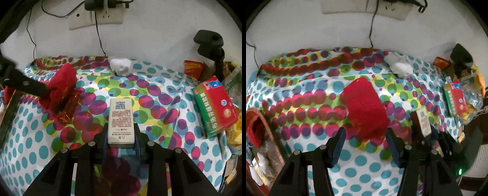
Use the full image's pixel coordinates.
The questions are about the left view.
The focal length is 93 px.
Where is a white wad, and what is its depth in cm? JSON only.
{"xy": [121, 66], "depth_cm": 18.2}
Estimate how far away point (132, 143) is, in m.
0.089
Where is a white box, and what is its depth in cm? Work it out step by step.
Pixel: (121, 120)
Edge pixels: (108, 122), (133, 122)
Apparent span = 133 - 108 = 25 px
Real span ≈ 2.8 cm
Depth = focal length × real span / apparent span = 93 × 2.8 / 25 = 10.4 cm
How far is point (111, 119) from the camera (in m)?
0.106
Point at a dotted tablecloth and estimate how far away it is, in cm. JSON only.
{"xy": [151, 105], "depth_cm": 15.5}
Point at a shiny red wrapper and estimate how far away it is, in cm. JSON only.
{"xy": [68, 110], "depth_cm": 13.1}
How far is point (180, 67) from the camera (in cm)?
22.8
